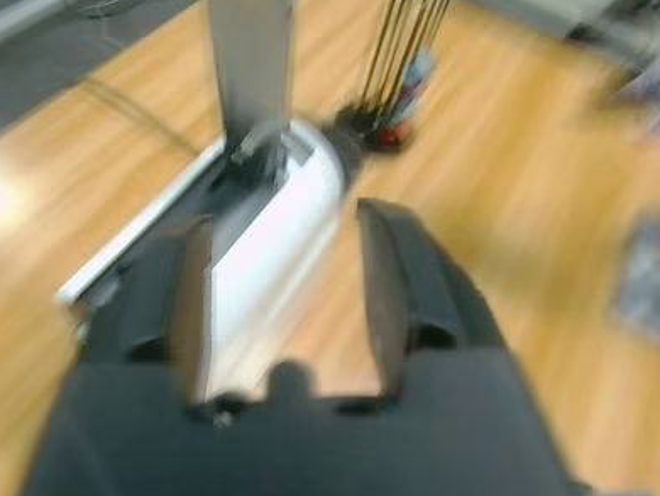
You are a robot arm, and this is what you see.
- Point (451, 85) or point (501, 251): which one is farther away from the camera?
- Point (451, 85).
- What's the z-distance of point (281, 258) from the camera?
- Depth: 0.325 m.
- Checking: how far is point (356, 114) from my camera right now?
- That's 0.683 m.
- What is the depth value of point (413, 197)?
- That's 0.635 m.
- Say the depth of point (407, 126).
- 0.660 m from the camera.
